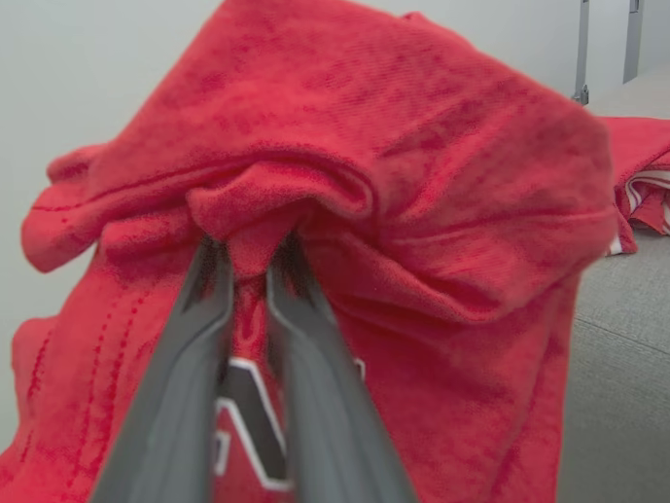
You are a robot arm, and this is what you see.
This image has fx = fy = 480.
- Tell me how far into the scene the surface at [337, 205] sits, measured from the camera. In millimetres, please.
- 82 mm
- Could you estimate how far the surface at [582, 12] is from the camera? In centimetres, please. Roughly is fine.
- 140 cm
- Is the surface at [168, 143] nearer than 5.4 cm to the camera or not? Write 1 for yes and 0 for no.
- 0
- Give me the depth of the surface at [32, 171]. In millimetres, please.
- 504 mm
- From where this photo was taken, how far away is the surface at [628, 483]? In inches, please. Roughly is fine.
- 17 in
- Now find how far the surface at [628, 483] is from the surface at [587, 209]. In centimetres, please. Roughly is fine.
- 43 cm
